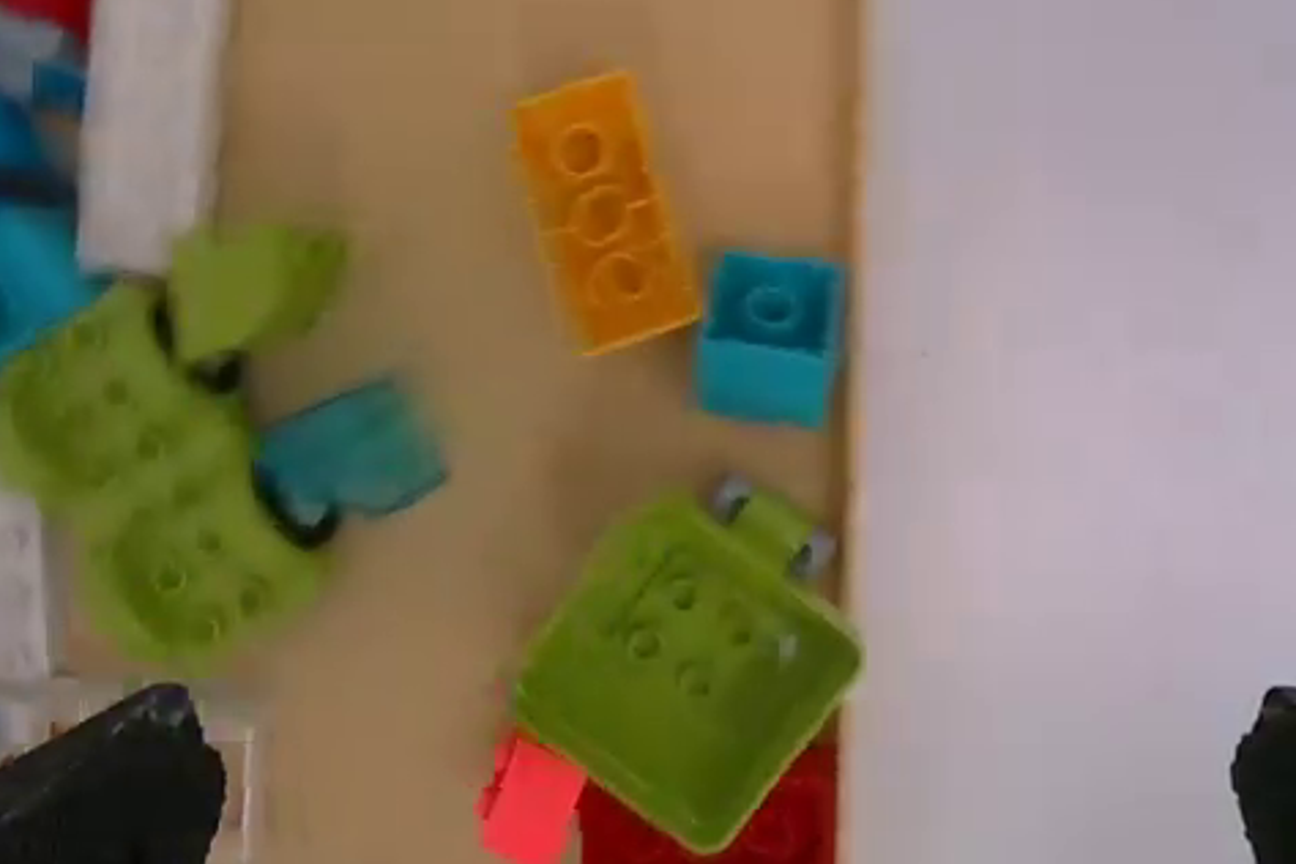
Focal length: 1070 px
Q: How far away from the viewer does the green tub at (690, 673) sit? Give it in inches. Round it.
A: about 10 in
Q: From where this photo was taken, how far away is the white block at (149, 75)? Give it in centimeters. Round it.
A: about 28 cm
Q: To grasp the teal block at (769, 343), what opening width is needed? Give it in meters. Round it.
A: about 0.03 m
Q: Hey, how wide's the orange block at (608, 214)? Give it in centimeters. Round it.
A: about 3 cm
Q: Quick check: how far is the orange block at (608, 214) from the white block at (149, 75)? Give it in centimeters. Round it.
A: about 13 cm
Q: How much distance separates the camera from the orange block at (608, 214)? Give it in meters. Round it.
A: about 0.27 m
